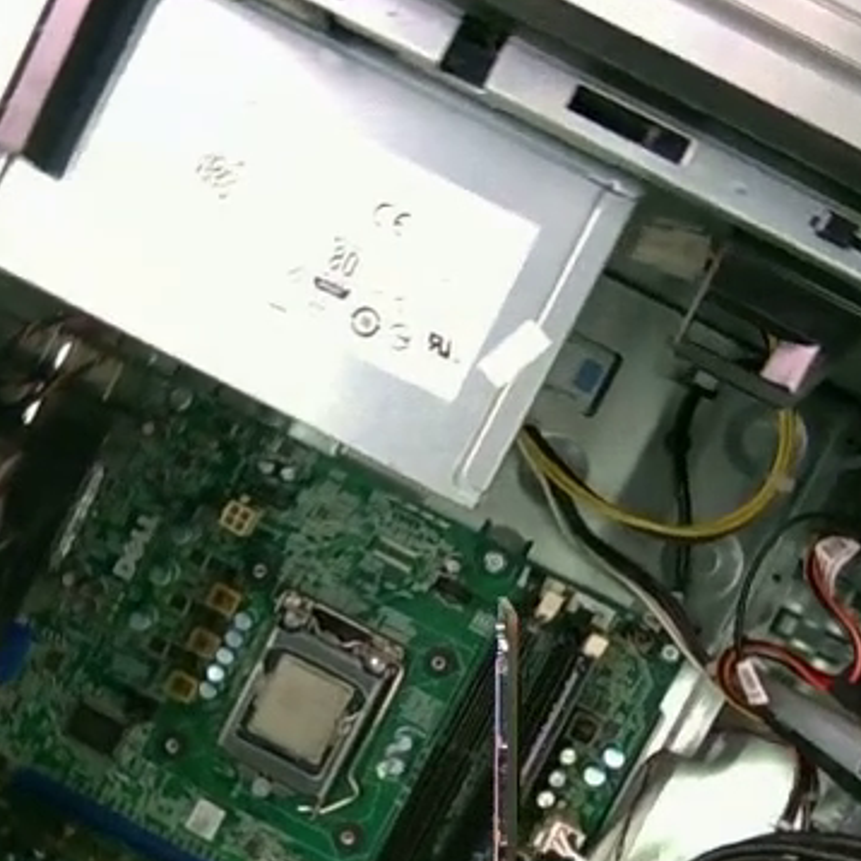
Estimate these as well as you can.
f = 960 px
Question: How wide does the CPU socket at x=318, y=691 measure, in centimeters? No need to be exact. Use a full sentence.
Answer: The estimated width of the CPU socket at x=318, y=691 is 5 centimeters.

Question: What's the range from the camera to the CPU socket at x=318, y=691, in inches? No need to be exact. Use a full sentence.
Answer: In camera coordinates, the CPU socket at x=318, y=691 has a depth of 14 inches.

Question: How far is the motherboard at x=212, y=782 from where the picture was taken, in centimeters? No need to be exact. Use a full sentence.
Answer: Looking through the camera, the motherboard at x=212, y=782 is about 36 centimeters away.

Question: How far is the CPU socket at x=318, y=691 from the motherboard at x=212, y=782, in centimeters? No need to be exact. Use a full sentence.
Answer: The distance from the CPU socket at x=318, y=691 to the motherboard at x=212, y=782 is 6 centimeters.

